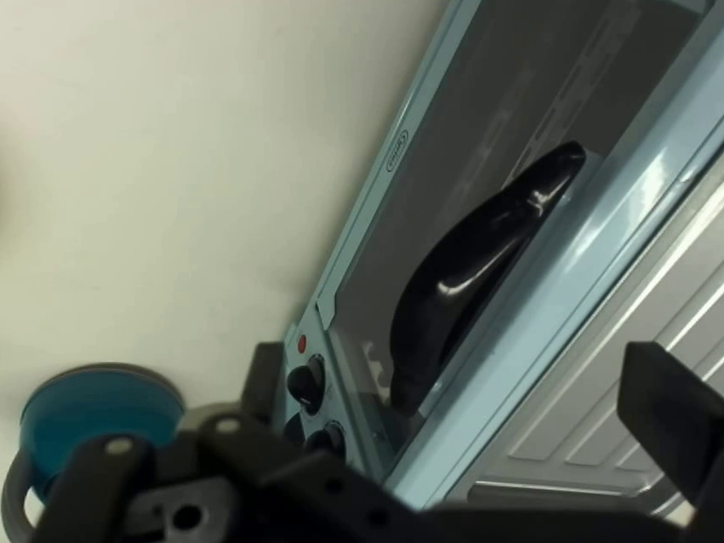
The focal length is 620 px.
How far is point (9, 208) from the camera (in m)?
0.38
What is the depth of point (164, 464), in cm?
11.3
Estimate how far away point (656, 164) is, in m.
0.20
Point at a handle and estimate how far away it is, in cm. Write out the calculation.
Location: (463, 269)
Opposite edges: (393, 374), (541, 156)
Size in the image = √((541 − 393)² + (374 − 156)²) = 263 px
True size ≈ 11.0 cm
Distance from the camera = focal length × true size / size in the image = 620 × 11.0 / 263 = 25.9 cm
